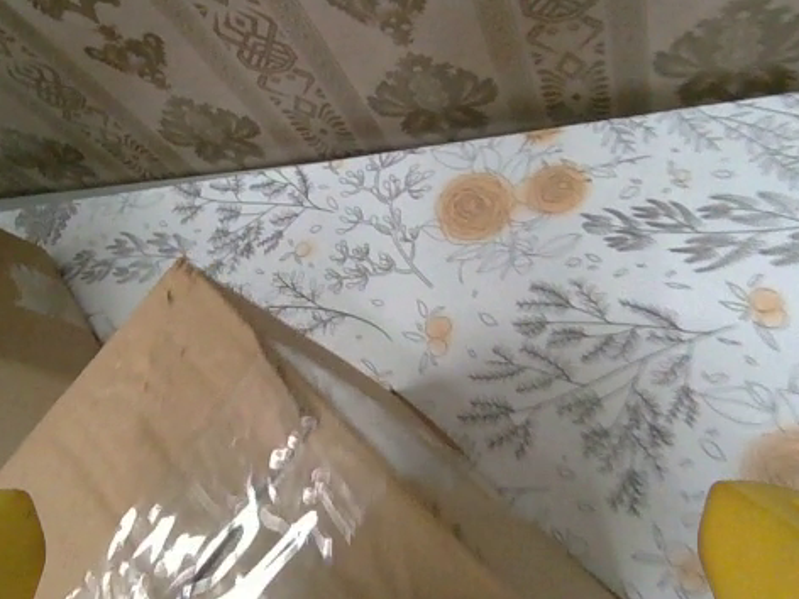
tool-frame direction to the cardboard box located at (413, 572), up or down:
down
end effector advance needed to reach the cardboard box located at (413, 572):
1.8 cm
